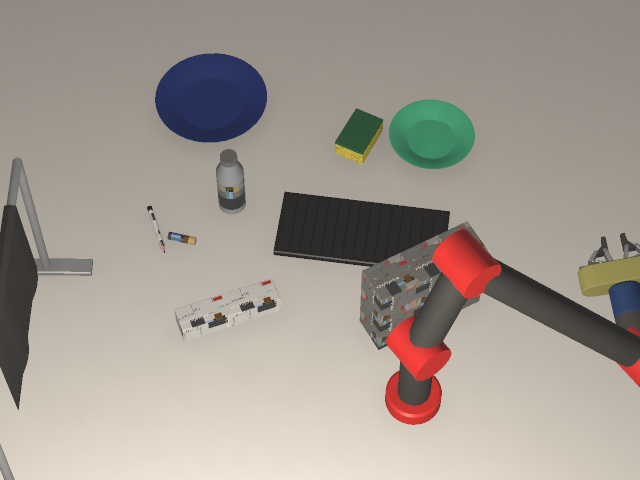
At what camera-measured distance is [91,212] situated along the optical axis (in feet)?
9.362

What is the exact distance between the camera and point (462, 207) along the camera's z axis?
112.61 inches

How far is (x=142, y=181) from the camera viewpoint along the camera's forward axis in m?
2.890

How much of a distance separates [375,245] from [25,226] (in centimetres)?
62.8

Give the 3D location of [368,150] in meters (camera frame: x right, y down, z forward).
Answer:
(0.089, -0.164, 2.908)

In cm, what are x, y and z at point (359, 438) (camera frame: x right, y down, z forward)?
(6.5, 32.8, 261.6)

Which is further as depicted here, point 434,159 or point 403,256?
point 434,159

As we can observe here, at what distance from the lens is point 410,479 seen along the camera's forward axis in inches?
101.48

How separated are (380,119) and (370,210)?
0.188m

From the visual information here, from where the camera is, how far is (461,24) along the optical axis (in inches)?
121.58

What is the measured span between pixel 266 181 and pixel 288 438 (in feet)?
1.693

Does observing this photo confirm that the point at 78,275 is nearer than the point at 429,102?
Yes

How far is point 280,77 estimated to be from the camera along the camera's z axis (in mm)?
3018

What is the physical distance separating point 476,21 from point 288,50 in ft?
1.226

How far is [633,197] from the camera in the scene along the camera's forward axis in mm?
2872

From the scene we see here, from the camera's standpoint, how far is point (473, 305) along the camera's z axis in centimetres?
275.2

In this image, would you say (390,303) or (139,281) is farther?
(139,281)

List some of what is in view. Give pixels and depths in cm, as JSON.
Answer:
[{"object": "bottle", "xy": [230, 183], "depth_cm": 276.8}, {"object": "sponge", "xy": [359, 136], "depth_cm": 289.8}]
